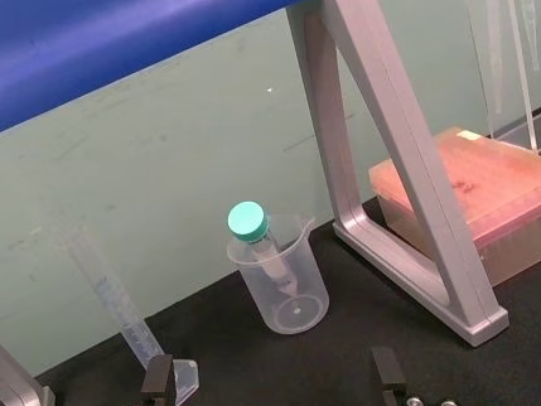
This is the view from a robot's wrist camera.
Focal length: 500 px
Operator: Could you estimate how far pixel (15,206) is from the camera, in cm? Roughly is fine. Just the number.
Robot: 64
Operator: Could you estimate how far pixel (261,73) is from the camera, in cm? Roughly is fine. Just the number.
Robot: 67
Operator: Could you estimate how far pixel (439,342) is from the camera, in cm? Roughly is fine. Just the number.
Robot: 30
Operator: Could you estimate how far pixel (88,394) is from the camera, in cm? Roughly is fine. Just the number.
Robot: 39
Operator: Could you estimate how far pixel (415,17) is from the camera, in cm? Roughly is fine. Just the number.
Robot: 72
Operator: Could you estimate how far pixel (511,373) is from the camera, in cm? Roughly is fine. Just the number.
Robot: 26
